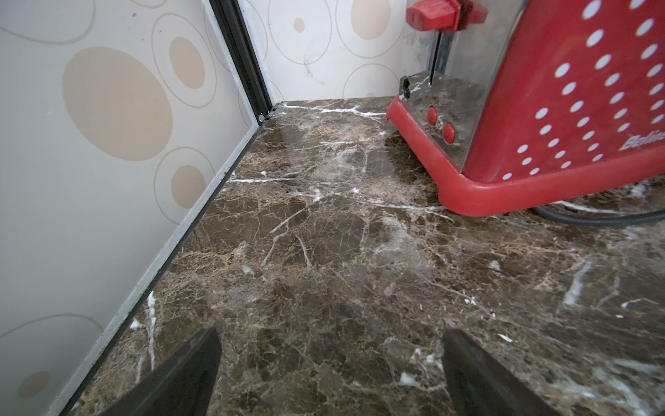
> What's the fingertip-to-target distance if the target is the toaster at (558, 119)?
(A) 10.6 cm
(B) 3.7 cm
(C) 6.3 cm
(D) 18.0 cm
D
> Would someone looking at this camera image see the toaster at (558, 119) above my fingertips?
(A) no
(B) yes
B
